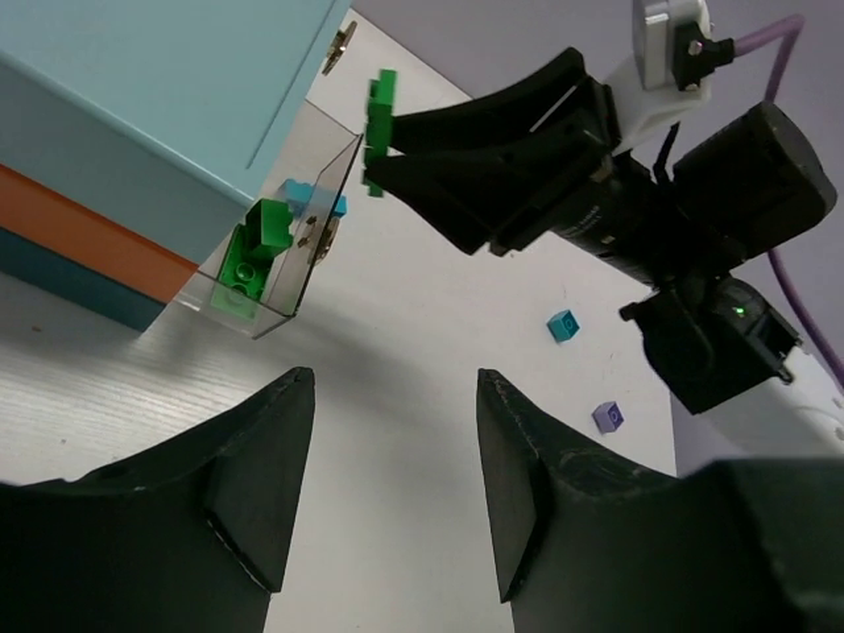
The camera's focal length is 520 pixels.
- Test item: indicate whether the orange-framed drawer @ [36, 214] is located left or right of the gripper.
= left
- how far in front of the tool tip is the orange-framed drawer, along the approach
In centimeters, please. Digits only.
= 12.7
